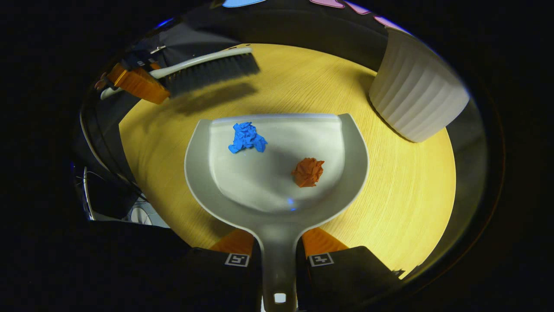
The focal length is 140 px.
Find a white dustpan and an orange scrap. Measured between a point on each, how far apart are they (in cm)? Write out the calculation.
White dustpan: pixel (245, 190), depth: about 15.1 cm
Orange scrap: pixel (308, 170), depth: about 14.4 cm
Difference in the image plane: about 7.5 cm
Depth difference = 15.1 - 14.4 = 0.7 cm
Total distance = sqrt(difference in the image plane^2 + depth difference^2) = sqrt(7.5^2 + 0.7^2) = 7.5 cm
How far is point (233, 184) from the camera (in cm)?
15.3
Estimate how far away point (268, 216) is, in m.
0.132
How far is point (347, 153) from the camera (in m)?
0.151
